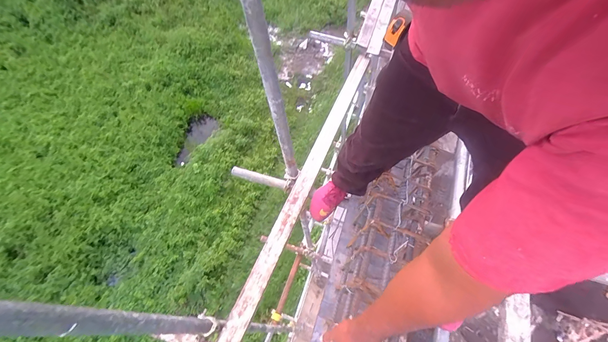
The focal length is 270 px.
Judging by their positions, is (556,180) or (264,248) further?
(264,248)

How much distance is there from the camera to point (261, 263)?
107.6 cm

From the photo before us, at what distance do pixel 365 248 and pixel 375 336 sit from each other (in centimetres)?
30.5

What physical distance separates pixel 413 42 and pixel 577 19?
0.459 metres

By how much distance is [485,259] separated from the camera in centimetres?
24.0

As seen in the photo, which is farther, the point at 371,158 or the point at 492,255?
the point at 371,158

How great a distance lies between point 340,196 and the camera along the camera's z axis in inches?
47.76

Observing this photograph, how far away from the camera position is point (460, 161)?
1289 millimetres

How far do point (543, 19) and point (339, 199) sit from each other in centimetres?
106.7

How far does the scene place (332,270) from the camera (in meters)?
1.058

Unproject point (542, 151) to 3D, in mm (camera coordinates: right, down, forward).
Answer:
(173, -14, 196)

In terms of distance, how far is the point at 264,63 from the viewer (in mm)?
748

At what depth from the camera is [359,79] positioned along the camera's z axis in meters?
1.728

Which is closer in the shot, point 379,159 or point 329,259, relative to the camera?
point 379,159

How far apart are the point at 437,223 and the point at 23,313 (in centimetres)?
128.8

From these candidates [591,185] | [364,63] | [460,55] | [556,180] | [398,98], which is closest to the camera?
[591,185]

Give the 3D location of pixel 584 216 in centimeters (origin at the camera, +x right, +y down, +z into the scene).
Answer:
(17.4, 2.8, 16.8)

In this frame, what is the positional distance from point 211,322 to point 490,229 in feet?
3.486

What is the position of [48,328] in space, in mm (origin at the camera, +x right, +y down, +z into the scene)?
(-409, 251, 433)

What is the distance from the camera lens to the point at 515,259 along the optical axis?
0.724ft

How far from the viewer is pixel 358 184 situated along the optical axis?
947 millimetres

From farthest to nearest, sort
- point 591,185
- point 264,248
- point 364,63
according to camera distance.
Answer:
1. point 364,63
2. point 264,248
3. point 591,185

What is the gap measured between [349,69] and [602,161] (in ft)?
6.844
